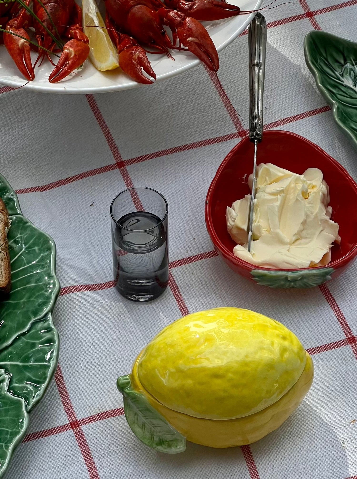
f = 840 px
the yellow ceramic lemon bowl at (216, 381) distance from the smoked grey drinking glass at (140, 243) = 0.128 meters
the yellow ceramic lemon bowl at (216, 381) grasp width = 0.114 meters
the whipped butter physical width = 0.075 meters
